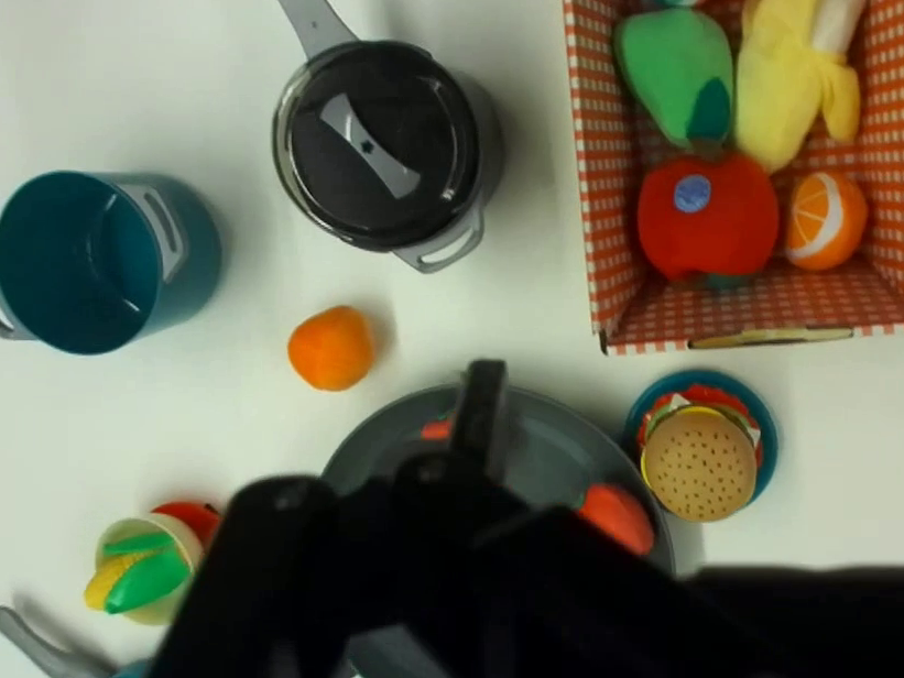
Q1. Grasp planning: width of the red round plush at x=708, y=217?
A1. 8.1 centimetres

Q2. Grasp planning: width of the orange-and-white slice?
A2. 4.4 centimetres

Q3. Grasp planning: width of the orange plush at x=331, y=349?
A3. 6.0 centimetres

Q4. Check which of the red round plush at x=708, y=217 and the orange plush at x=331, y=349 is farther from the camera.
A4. the orange plush

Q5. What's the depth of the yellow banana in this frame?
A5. 43.2 centimetres

